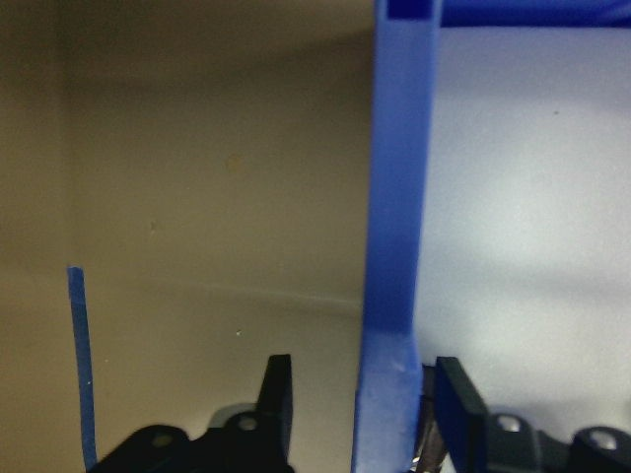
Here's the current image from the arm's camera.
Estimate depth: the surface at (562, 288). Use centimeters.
20.7 centimeters.
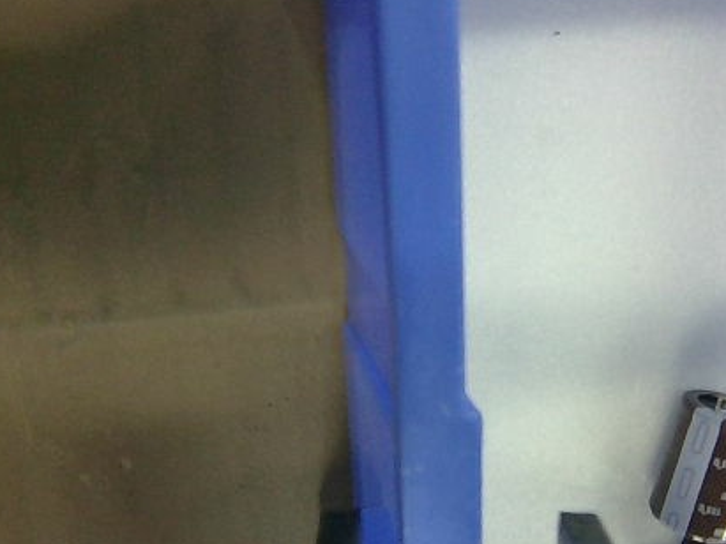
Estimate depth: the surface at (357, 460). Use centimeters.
28.0 centimeters.
